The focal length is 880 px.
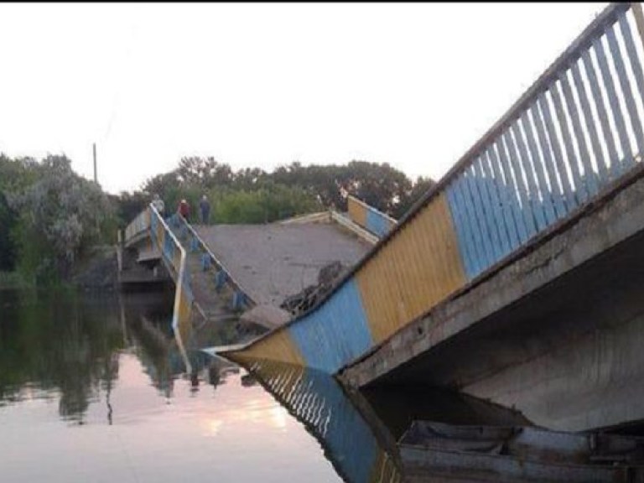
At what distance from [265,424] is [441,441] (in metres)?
3.07

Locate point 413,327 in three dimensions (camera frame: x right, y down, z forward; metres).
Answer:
(1.00, 0.93, 9.58)

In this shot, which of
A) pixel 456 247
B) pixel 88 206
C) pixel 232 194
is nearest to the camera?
pixel 456 247

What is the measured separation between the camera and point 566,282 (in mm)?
7289

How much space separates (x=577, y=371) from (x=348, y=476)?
8.01 ft

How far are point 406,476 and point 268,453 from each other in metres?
1.79

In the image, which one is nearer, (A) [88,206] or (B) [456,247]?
(B) [456,247]

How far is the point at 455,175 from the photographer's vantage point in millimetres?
8773

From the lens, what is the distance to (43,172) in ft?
174

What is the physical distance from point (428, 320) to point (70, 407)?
18.4 ft

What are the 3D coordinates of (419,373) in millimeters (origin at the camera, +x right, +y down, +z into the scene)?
(1231, 1665, 11133)

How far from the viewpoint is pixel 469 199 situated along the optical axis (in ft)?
28.2

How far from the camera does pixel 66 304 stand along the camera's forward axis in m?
34.2

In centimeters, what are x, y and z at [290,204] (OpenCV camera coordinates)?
(-198, -235, 5572)

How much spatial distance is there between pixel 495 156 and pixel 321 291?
335 inches

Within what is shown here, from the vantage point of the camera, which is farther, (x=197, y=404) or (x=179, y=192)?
(x=179, y=192)

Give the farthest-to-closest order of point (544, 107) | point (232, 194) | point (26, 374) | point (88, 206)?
point (232, 194) → point (88, 206) → point (26, 374) → point (544, 107)

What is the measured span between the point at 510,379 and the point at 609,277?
8.85ft

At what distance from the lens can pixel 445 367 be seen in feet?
35.4

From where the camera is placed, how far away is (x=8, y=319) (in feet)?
88.7

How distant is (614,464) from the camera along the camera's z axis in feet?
22.8

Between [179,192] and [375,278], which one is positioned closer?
[375,278]

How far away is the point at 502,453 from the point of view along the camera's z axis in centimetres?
763
